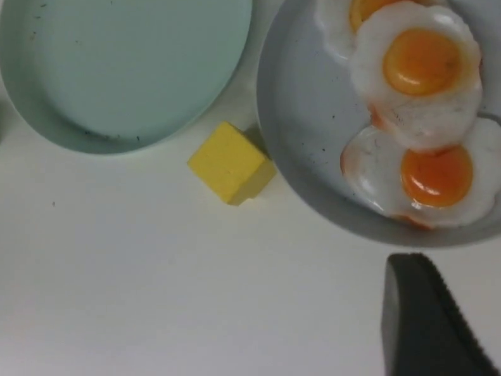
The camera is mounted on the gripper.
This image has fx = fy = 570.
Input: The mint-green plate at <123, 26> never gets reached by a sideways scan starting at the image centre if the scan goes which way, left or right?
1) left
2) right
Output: 2
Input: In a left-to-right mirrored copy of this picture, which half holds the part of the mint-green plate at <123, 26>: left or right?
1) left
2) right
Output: 2
